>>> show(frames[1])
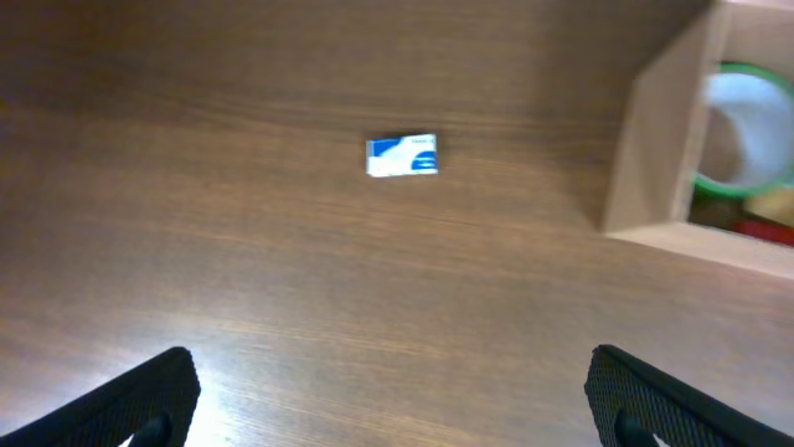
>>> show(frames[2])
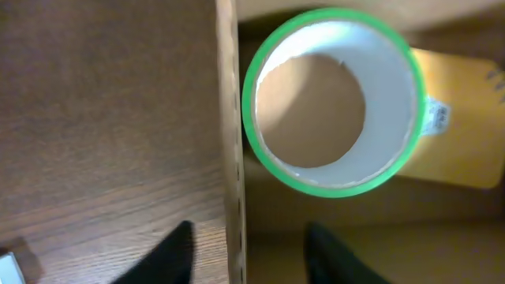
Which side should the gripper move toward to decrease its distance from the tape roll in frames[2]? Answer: right
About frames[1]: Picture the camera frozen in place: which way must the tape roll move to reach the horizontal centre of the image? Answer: left
